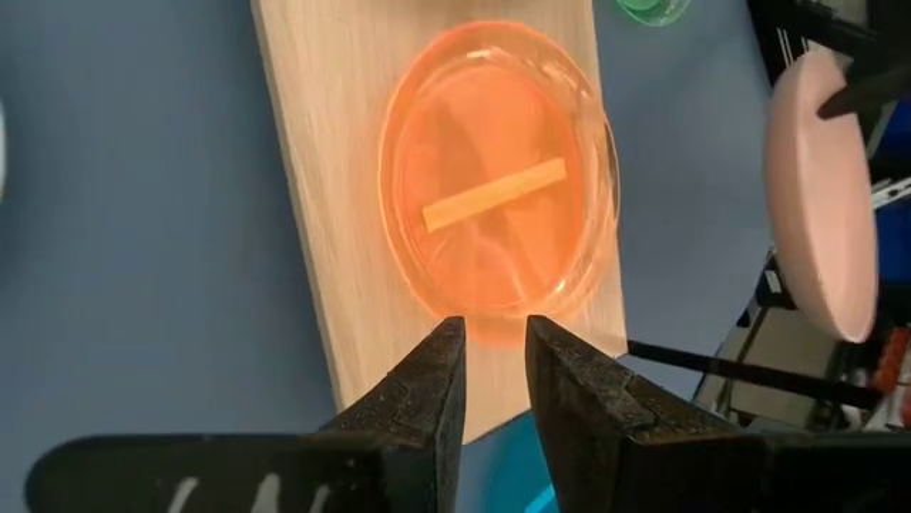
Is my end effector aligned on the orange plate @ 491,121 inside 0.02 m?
No
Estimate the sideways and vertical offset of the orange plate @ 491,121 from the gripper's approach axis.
Right by 0.006 m, then up by 0.042 m
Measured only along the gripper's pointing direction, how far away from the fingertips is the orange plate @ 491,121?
0.147 m
